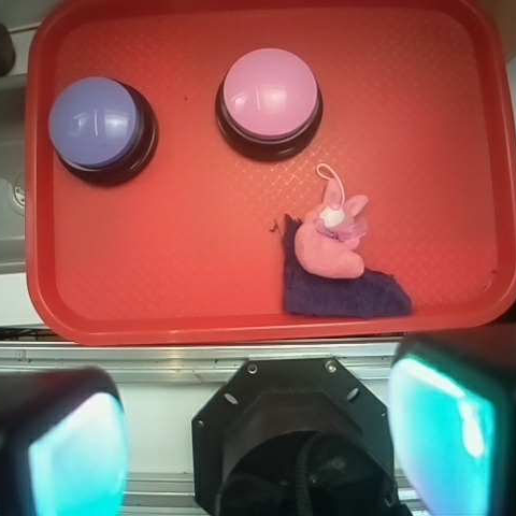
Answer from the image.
Of the two ends of the x-interval covering the lavender-blue button at <99, 128> and the pink plush toy, which, right or left, is set by the lavender-blue button at <99, 128>?
Answer: Left
With image x growing to the right, if the target is the pink plush toy and the gripper is at the lavender-blue button at <99, 128>, is the error (target x minus gripper x) positive or negative?
Answer: Positive
